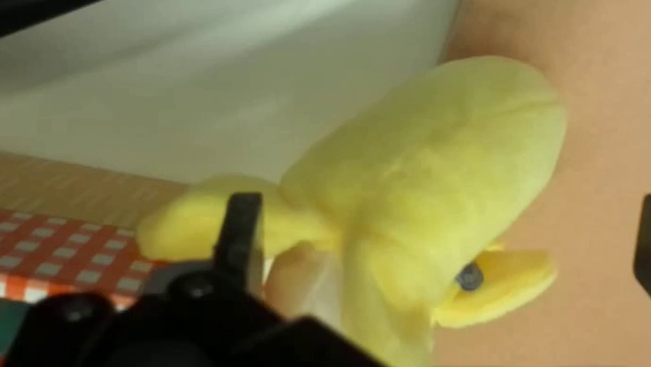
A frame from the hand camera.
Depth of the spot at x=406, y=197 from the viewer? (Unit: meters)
about 0.177 meters
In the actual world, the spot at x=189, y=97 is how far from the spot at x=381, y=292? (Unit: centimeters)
about 12.0 centimeters
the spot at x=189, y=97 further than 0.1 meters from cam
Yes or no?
yes
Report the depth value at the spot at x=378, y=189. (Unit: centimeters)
about 17.9 centimeters
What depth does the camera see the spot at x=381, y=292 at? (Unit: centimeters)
about 17.2 centimeters
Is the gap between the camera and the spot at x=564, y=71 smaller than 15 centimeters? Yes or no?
no
